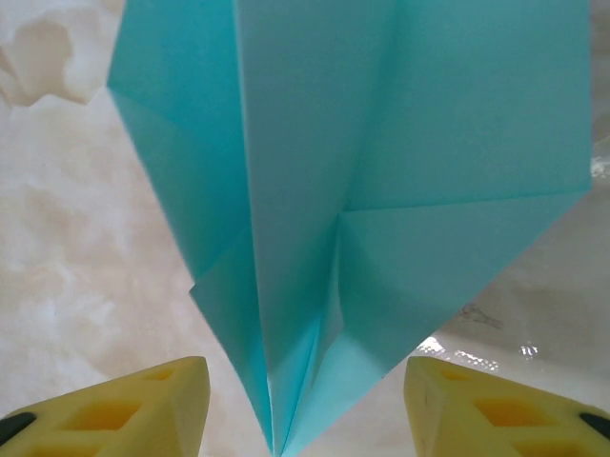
> What's farther from the viewpoint: the plane near <362, 190> or point <539, 405>?
The plane near <362, 190>.
> camera to point <459, 315> distance pls
(Unit: cm) A rough figure will do.
10 cm.
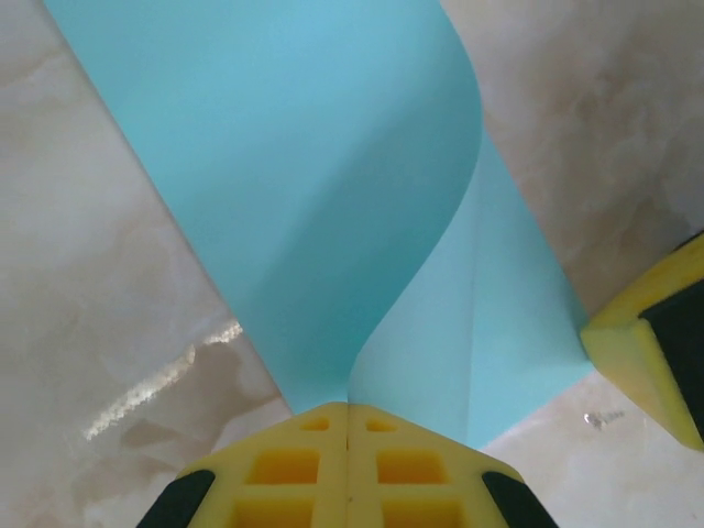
> What's farther from the viewpoint: point <656, 369> or point <642, 492>?
Point <642, 492>.
> camera to the sheet near <308, 166> distance pls
(Unit: cm) A rough figure will do.
13 cm.
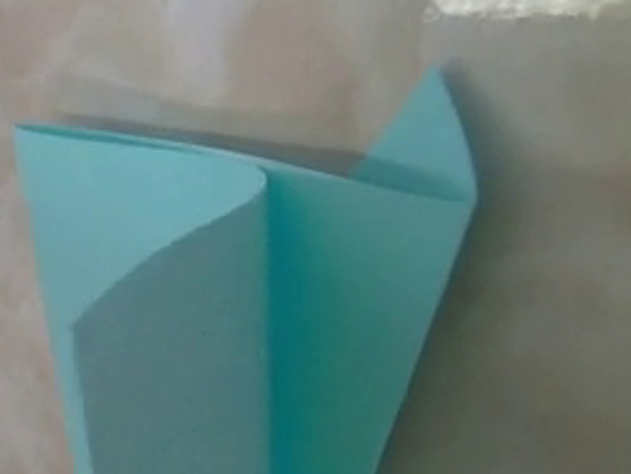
> What's farther from the viewpoint: point <11, 219> or point <583, 288>?
Point <11, 219>.
> camera to point <465, 322> distance pls
(Unit: cm) A rough figure will do.
10 cm.
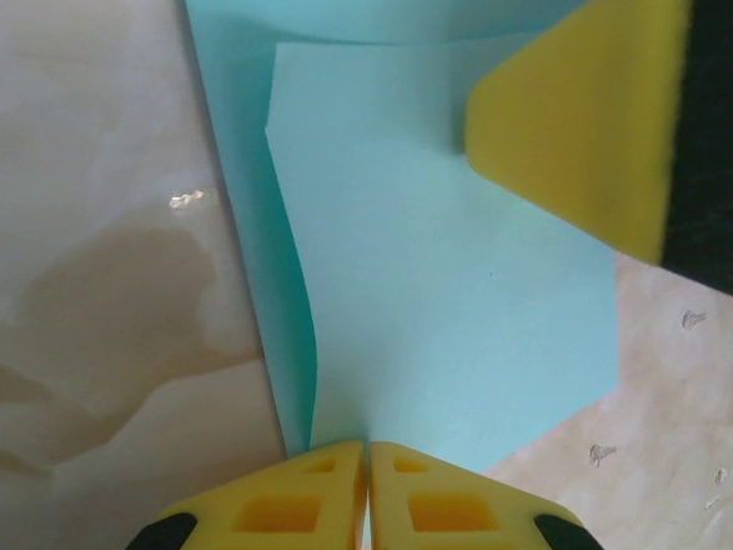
> camera to point <452, 170> distance pls
(Unit: cm) A rough figure will do.
10 cm.
